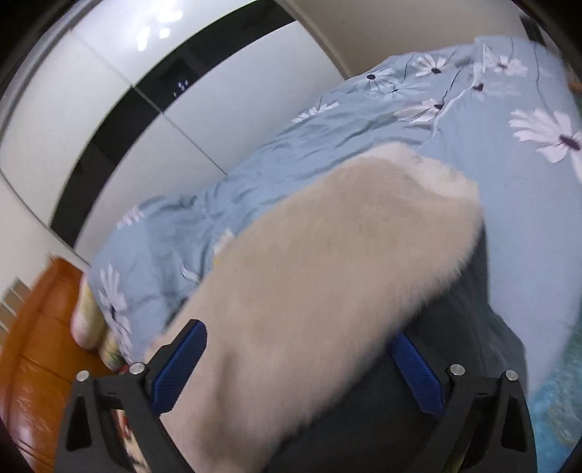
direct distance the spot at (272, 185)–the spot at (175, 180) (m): 0.782
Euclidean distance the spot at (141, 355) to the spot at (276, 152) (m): 0.674
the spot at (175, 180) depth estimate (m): 1.018
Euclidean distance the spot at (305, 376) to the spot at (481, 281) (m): 0.154
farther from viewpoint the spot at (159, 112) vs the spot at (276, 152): spot at (159, 112)
